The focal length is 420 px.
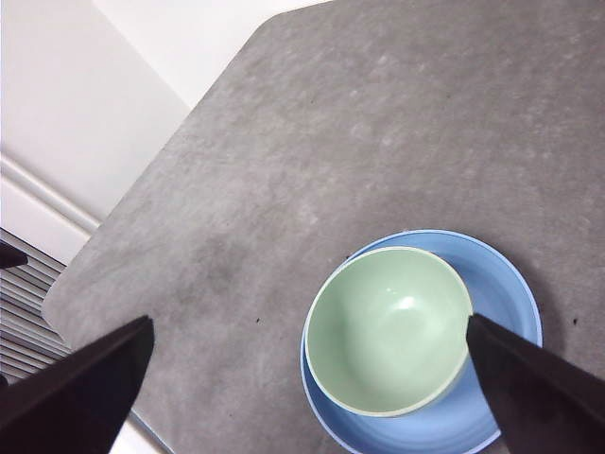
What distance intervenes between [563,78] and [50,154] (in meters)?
1.33

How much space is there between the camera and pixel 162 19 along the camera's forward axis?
3.784 ft

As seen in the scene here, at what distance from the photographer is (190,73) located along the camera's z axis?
1.29m

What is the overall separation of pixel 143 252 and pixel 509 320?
537mm

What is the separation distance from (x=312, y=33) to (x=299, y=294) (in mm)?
568

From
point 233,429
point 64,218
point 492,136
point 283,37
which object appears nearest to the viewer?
point 233,429

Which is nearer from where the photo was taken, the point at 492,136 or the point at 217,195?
the point at 492,136

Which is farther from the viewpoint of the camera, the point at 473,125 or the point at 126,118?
the point at 126,118

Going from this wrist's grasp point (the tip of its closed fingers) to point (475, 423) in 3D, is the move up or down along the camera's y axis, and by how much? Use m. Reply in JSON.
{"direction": "down", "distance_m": 0.111}

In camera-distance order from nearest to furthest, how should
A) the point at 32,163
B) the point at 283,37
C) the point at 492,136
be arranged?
the point at 492,136 < the point at 283,37 < the point at 32,163

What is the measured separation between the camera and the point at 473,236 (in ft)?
1.30

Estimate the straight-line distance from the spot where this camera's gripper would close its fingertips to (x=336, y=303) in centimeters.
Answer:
25.5

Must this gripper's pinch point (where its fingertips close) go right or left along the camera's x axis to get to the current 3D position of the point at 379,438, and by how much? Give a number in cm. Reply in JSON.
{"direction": "right", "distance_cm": 5.2}

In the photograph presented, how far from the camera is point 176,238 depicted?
25.46 inches

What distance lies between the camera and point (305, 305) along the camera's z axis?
0.45 m

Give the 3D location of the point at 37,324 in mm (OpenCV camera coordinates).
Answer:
(-865, 315, 1358)

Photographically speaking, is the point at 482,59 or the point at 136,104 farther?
the point at 136,104

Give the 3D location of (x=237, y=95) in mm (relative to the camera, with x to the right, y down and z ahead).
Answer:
(-141, -254, 829)

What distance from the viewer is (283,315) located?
0.45 meters

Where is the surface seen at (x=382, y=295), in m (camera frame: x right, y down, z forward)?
(0.065, 0.063, 0.385)

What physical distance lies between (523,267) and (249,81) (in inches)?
25.52

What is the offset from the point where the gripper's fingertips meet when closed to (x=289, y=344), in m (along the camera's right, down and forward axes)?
(-0.022, 0.090, 0.306)

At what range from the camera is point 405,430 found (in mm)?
328

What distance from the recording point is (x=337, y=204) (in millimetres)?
511

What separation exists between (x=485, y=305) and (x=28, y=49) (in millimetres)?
1311

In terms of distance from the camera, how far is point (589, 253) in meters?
0.34

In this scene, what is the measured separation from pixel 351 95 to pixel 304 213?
215 mm
